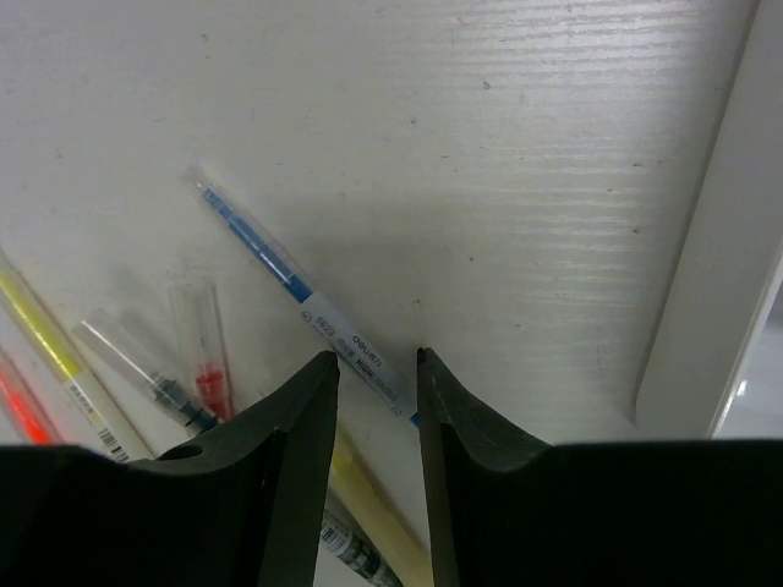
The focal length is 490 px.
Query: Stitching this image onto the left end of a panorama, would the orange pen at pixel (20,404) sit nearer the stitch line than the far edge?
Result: No.
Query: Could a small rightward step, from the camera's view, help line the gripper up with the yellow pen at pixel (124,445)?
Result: No.
